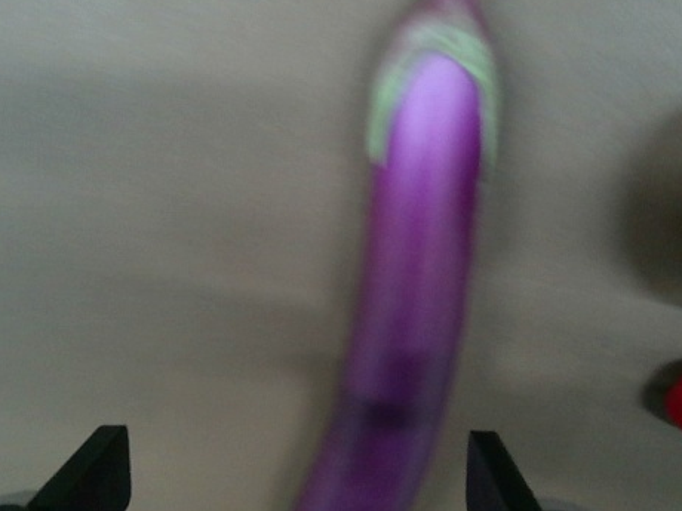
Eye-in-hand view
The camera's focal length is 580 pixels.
**Question:** dist the spot at pixel column 519, row 359 to the spot at pixel column 120, row 62? Measure in centimetres. Number only.
**Answer:** 18.6

**Question:** Give the pixel coordinates of the eggplant.
**Answer:** column 421, row 270

**Question:** What depth would a depth sensor at the camera report for the spot at pixel column 49, row 2? Measure in centimetres. Number only.
**Answer:** 20.6

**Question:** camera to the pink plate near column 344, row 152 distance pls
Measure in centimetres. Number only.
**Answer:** Pink plate not visible

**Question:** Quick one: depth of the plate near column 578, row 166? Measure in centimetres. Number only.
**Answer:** Not in this picture

